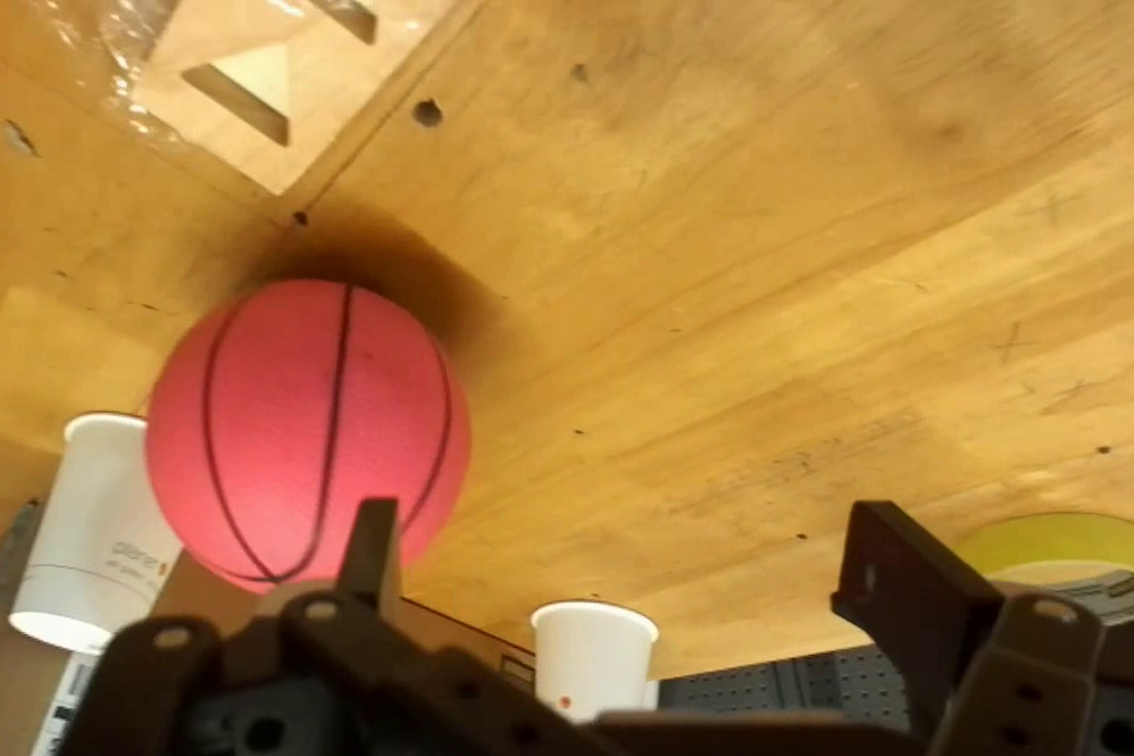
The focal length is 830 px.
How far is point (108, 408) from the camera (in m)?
0.45
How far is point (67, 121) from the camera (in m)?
0.28
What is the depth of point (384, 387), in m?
0.27
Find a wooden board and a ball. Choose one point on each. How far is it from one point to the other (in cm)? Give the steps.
Wooden board: at (780, 234), depth ≈ 27.5 cm
Ball: at (306, 416), depth ≈ 25.6 cm
Offset in the image plane ≈ 16.4 cm
Depth offset = 27.5 - 25.6 = 1.9 cm
Distance = √(offset in the image plane² + depth offset²) = √(16.4² + 1.9²) = 16.5 cm
